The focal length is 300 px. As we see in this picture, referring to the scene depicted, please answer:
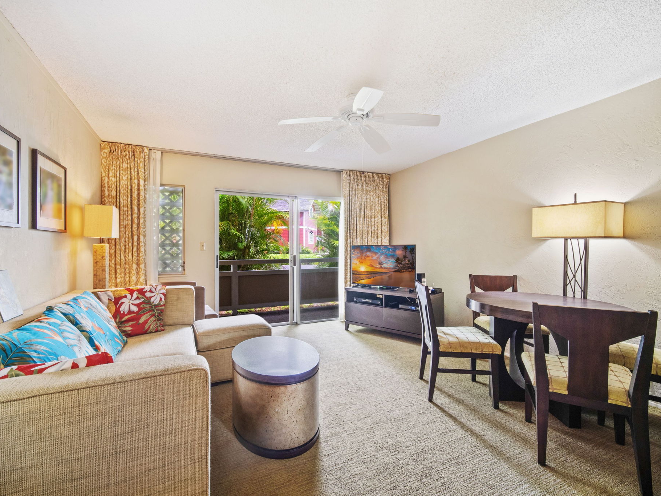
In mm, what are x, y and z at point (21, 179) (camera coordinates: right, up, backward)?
(-1874, 415, -1739)

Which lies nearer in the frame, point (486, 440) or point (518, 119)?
point (486, 440)

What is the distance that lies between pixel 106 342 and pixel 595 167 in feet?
13.0

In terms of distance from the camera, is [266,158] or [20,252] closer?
[20,252]

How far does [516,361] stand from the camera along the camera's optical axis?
2130 millimetres

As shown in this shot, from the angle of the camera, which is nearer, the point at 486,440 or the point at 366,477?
the point at 366,477

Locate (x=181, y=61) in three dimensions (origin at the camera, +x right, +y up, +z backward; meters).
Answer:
(-1.02, 1.26, -1.99)

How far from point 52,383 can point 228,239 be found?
16.1 ft

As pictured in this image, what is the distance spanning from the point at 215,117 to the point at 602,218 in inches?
130

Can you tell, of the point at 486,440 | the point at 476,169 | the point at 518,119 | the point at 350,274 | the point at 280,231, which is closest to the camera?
the point at 486,440

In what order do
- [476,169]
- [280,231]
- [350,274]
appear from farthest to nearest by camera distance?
[280,231] > [350,274] > [476,169]

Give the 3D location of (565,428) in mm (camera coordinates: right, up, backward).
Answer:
(1506, -1167, -2021)

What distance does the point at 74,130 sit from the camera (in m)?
2.61

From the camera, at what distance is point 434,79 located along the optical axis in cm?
228

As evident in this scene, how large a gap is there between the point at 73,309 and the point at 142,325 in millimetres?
717

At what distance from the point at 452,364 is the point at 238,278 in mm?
3456

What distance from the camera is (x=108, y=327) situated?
6.44 ft

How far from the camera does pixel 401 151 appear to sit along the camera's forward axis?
13.1ft

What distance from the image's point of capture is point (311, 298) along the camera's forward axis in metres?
4.93

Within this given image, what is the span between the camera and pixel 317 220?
196 inches

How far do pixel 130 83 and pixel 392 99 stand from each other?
2.07 meters

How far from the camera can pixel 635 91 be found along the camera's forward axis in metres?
2.46

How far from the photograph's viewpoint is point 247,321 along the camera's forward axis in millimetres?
2713
